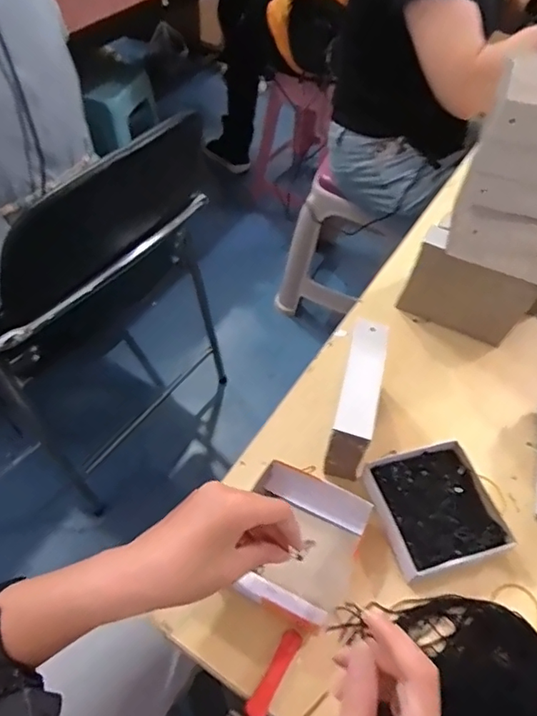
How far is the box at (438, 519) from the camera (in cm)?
47.1
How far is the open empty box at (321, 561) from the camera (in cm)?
44.4
